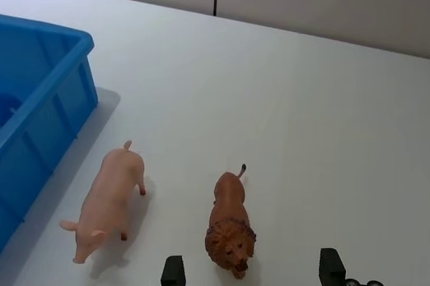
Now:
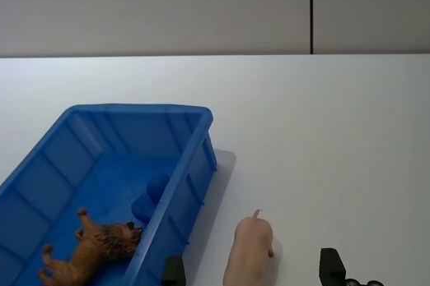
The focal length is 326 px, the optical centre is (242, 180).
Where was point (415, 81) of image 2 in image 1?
[302, 57]
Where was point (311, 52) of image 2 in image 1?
[214, 13]
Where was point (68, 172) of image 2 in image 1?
out of view
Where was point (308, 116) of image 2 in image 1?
[201, 70]
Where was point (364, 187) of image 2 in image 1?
[243, 140]
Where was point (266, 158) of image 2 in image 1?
[152, 102]
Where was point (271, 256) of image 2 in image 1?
[142, 194]
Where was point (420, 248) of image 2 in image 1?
[283, 195]
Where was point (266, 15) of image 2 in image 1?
out of view
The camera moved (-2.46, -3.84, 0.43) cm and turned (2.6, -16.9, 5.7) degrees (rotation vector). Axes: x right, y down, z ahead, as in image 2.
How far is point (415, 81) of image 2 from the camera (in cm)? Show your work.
Match in image 1: (302, 57)
Lens distortion: small
Corrected for the turn = (302, 57) rotated by (-2.6, 16.9, -5.7) degrees = (395, 52)
Parallax in y = 52 - 81 = -29 px
Pixels from centre = 52 - 180 = -128 px
Depth = (focal length · move down - pixels from centre · move ahead) / parallax = (326 · (-3.84) - (-128) · 0.43) / (-29) = (-1251.84 - (-55.04)) / (-29) = -1196.8 / (-29) = 41.3 cm
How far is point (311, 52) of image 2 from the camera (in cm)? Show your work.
Match in image 1: (214, 13)
Lens distortion: small
Corrected for the turn = (214, 13) rotated by (-2.6, 16.9, -5.7) degrees = (295, 28)
Parallax in y = 28 - 52 = -24 px
Pixels from centre = 28 - 180 = -152 px
Depth = (focal length · move down - pixels from centre · move ahead) / parallax = (326 · (-3.84) - (-152) · 0.43) / (-24) = (-1251.84 - (-65.36)) / (-24) = -1186.48 / (-24) = 49.4 cm
